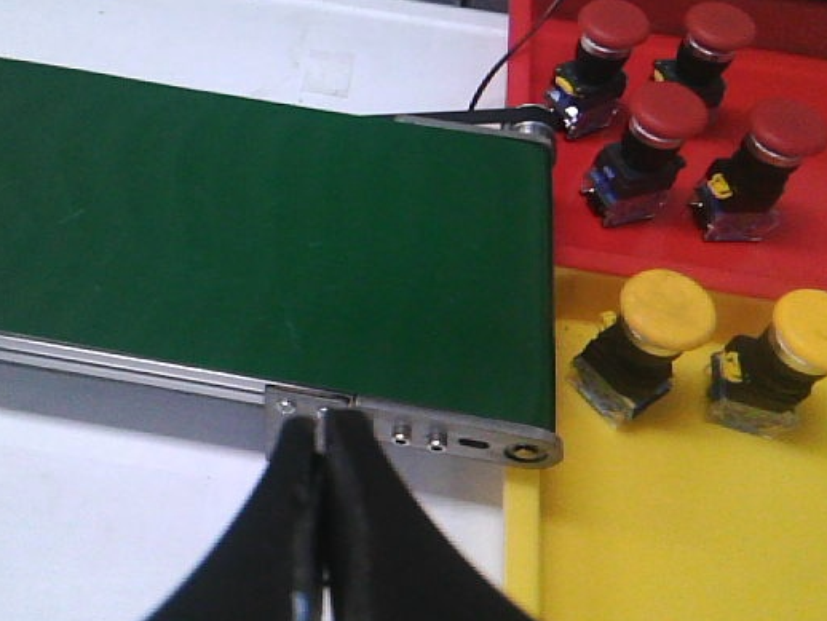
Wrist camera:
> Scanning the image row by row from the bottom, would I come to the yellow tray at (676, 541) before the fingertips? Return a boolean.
True
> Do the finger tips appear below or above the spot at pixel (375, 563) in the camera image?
Above
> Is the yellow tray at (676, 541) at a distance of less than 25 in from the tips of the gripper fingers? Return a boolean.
True
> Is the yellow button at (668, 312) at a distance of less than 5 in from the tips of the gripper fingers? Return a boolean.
False
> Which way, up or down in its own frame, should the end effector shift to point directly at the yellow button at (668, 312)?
Down
